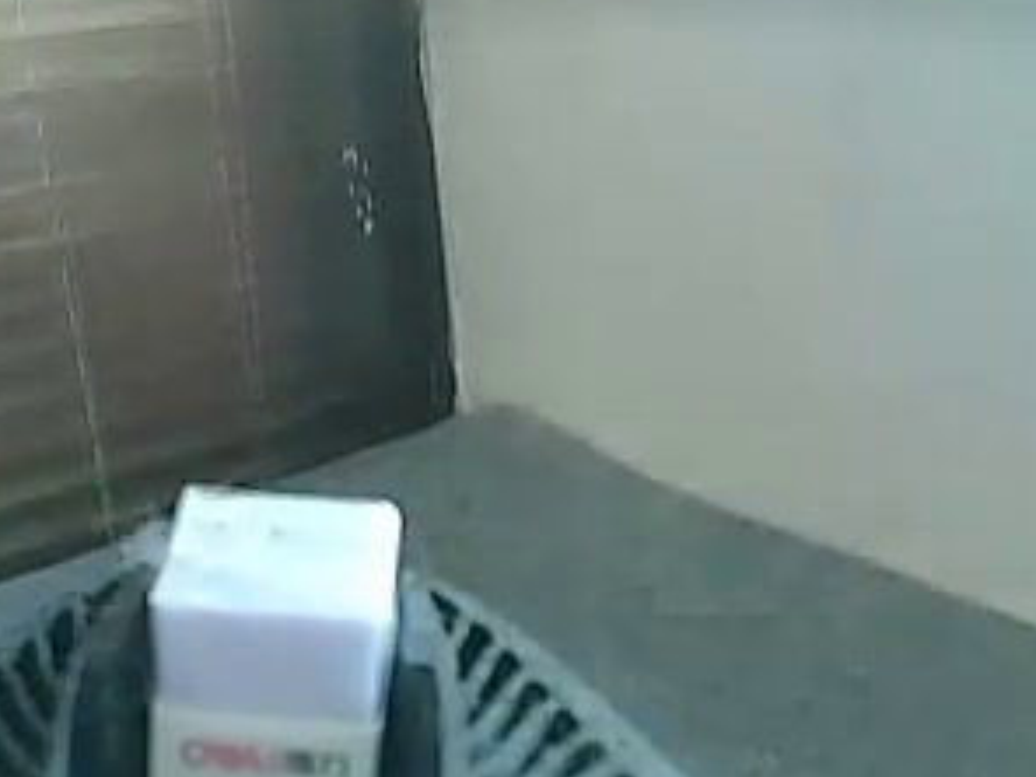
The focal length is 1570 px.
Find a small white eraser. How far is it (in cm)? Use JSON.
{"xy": [257, 645], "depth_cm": 11.4}
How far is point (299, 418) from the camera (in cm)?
83.8
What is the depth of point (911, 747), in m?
0.51
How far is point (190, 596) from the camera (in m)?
0.11
